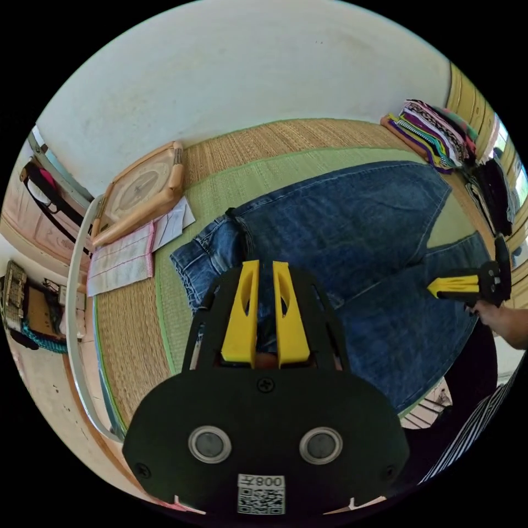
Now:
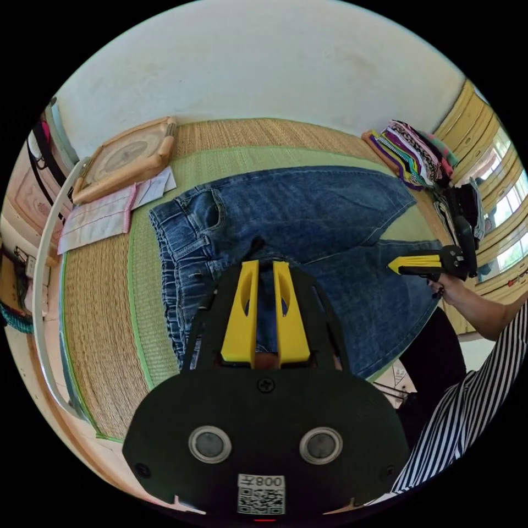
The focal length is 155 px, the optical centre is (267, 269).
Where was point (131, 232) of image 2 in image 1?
[156, 276]
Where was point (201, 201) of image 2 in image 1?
[223, 235]
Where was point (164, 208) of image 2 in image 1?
[185, 252]
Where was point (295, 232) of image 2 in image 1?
[335, 262]
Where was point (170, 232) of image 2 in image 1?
[196, 279]
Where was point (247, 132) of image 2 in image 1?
[260, 142]
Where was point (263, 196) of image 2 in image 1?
[292, 218]
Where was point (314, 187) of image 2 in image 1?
[348, 197]
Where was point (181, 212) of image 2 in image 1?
[203, 253]
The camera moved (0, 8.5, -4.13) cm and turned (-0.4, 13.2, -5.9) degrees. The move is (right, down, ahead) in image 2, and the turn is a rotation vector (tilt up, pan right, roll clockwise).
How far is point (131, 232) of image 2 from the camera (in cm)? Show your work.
Same point in image 1: (156, 276)
Lens distortion: too large to triangulate
Estimated depth ≈ 32.7 cm
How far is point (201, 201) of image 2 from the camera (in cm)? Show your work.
Same point in image 1: (223, 235)
Lens distortion: too large to triangulate
Estimated depth ≈ 34.9 cm
